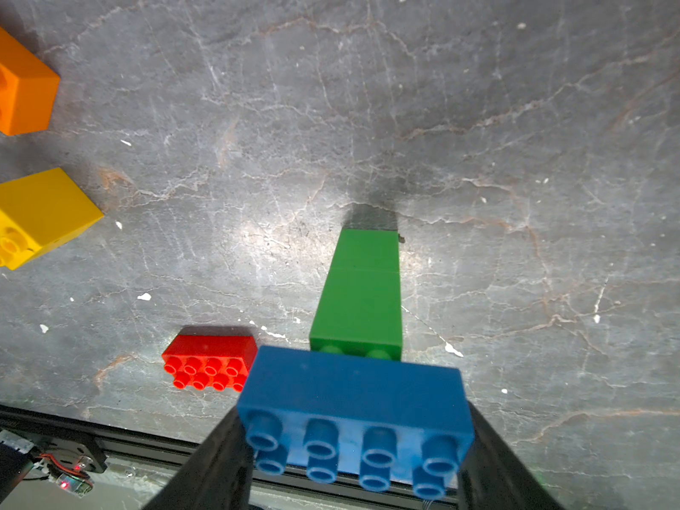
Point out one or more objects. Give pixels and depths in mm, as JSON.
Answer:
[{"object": "upright green column", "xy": [361, 301], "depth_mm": 110}, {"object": "dark blue brick", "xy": [349, 388], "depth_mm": 82}]

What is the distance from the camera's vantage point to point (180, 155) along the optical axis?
0.155 m

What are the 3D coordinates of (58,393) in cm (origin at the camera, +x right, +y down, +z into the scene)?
(-28.3, 13.0, 30.0)

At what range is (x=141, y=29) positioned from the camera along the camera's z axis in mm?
129

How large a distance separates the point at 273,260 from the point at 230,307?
0.176 ft

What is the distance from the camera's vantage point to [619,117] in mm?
115

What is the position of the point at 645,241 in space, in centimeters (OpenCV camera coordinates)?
(15.5, -0.6, 13.7)

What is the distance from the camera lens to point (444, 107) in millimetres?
124

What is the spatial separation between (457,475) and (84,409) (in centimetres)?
38.8

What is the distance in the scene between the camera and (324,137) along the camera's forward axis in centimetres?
13.8

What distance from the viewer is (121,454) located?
34.9 cm

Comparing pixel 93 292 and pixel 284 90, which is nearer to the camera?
pixel 284 90

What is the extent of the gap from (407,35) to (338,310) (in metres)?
0.106

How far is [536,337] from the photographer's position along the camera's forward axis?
17.6cm

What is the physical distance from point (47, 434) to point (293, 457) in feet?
1.381

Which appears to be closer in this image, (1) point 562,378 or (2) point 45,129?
(2) point 45,129

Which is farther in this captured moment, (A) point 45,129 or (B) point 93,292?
(B) point 93,292

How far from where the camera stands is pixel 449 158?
0.438 ft
